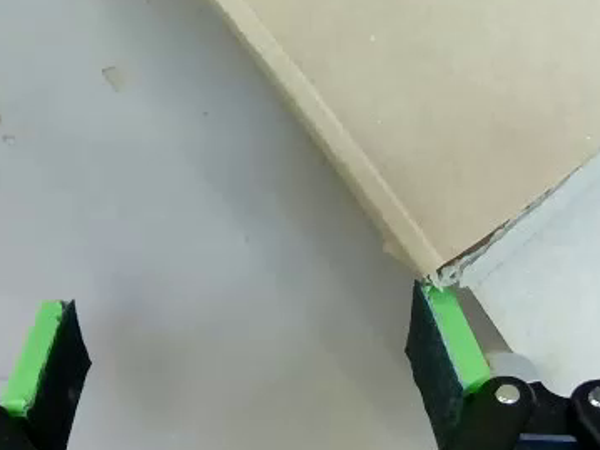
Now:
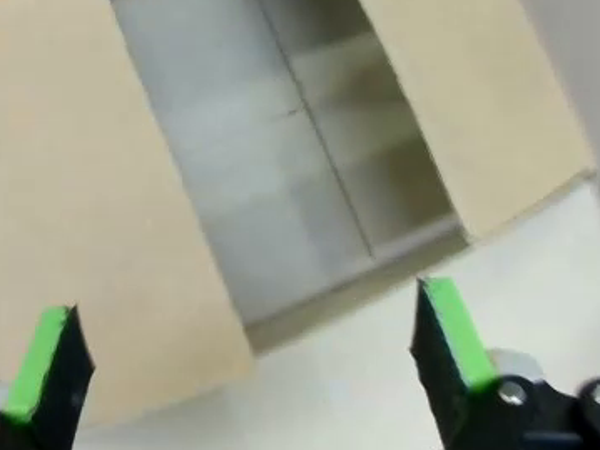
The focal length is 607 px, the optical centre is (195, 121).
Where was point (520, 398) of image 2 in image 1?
on the gripper
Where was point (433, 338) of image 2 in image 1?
on the gripper
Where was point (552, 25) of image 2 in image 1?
out of view
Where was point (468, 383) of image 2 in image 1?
on the gripper
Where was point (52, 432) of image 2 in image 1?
on the gripper
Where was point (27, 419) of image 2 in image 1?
on the gripper
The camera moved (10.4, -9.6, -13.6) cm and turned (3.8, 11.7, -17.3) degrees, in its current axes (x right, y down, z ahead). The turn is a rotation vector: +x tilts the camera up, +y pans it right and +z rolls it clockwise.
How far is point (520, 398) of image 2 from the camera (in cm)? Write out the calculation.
In image 1: it moves with the camera, so can't triangulate
Estimated depth ≈ 9.1 cm
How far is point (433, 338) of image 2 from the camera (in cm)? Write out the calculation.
In image 1: it moves with the camera, so can't triangulate
Estimated depth ≈ 12.2 cm
